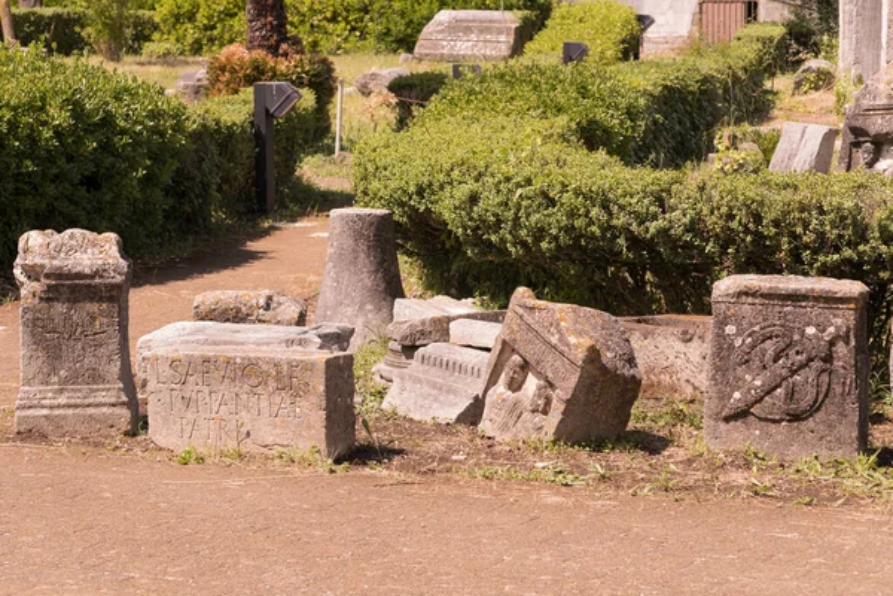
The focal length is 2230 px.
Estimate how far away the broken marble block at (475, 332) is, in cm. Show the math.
Endpoints: (449, 326), (499, 333)
Physical size ~ 29.9 cm
Apparent size = sqrt((499 - 449)**2 + (333 - 326)**2) = 50 px
Distance = focal length * physical size / apparent size = 2230 * 29.9 / 50 = 1333.5 cm
